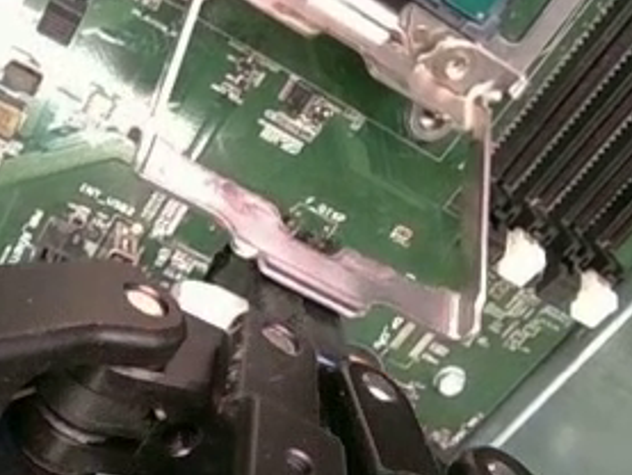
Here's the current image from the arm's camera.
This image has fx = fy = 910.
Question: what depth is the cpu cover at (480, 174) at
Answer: I'd say 0.197 m.

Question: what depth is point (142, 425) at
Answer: I'd say 0.109 m.

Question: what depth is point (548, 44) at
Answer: I'd say 0.188 m.

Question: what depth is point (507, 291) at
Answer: I'd say 0.218 m.

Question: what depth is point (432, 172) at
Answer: I'd say 0.201 m.

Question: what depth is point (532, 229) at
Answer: I'd say 0.196 m.

